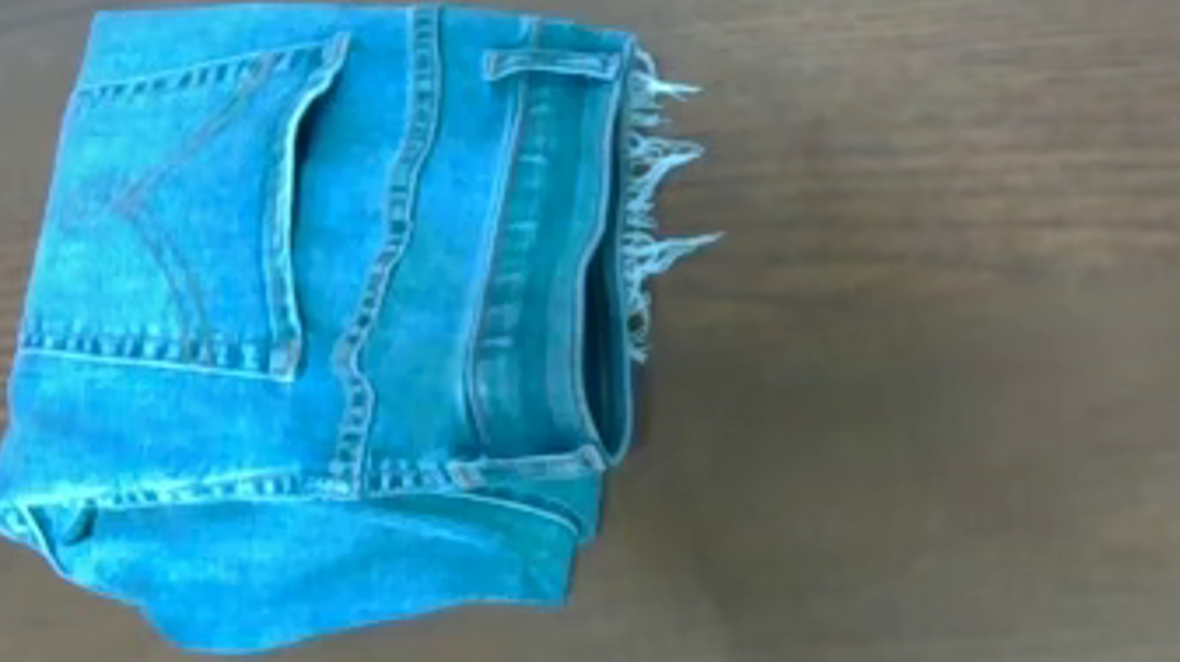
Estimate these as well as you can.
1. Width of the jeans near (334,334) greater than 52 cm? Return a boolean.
false
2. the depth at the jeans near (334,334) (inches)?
The distance from the camera to the jeans near (334,334) is 15.5 in.
